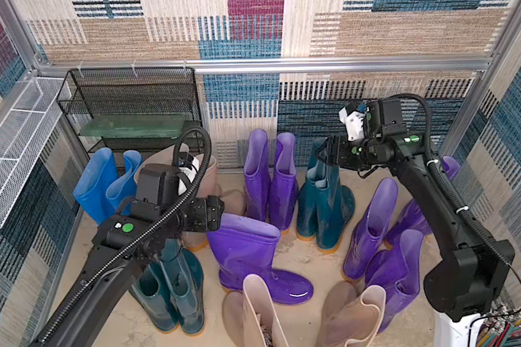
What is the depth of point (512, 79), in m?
0.91
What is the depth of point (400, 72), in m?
1.01
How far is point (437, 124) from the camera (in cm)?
115.0
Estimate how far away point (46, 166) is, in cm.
101.7
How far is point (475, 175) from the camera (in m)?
1.08
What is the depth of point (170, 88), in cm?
103.4
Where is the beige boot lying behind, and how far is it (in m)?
(361, 314), 0.654 m
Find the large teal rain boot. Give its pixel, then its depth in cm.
(187, 293), 66.4 cm
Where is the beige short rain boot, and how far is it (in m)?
(250, 311), 0.639 m
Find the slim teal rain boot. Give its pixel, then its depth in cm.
(154, 295), 66.4 cm
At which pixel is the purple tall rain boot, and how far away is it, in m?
(257, 176), 0.864 m
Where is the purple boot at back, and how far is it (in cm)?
(284, 189), 88.2 cm
